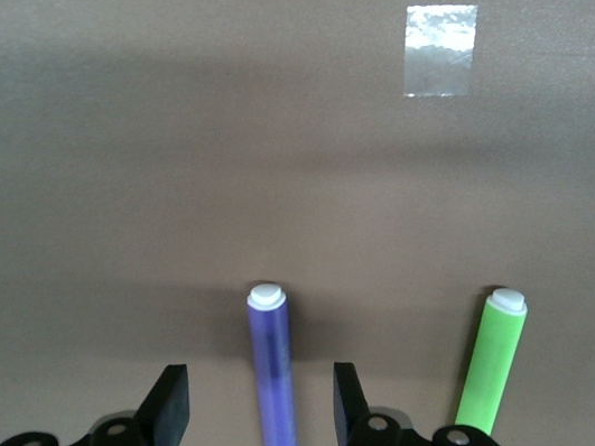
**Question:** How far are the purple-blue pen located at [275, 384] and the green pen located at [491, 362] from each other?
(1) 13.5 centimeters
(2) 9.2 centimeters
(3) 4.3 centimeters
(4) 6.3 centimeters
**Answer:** 2

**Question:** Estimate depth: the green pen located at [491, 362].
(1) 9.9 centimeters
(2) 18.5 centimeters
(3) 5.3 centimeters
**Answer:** 2

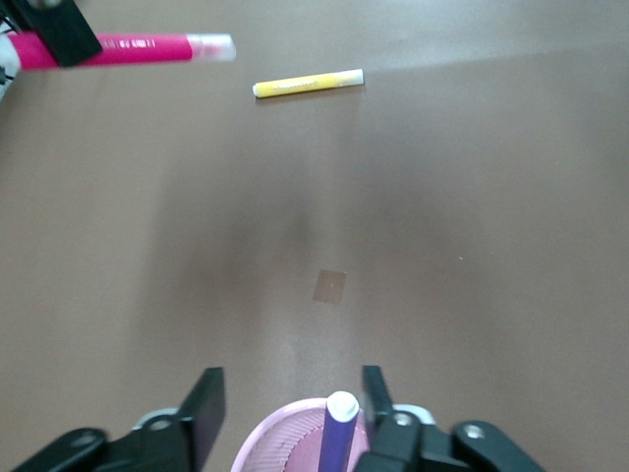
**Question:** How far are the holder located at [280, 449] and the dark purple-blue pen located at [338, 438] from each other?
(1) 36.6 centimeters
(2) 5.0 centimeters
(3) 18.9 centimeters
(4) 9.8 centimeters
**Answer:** 4

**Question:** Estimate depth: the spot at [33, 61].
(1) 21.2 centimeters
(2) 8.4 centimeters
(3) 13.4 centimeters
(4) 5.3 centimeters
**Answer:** 1

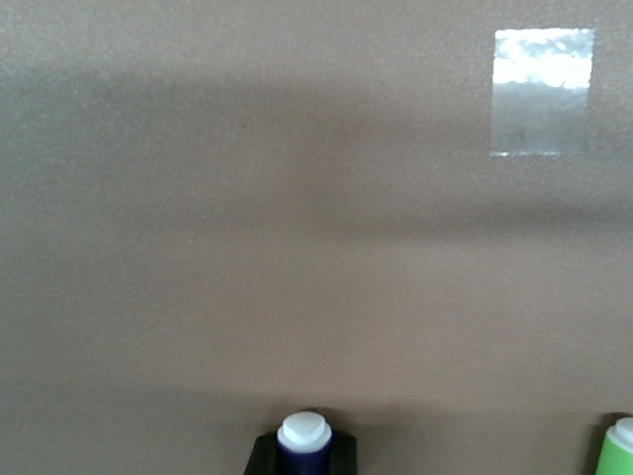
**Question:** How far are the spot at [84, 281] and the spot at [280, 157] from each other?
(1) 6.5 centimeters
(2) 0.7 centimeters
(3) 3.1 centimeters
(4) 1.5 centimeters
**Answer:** 1

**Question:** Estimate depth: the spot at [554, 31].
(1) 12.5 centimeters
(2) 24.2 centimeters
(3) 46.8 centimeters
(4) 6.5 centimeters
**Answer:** 1

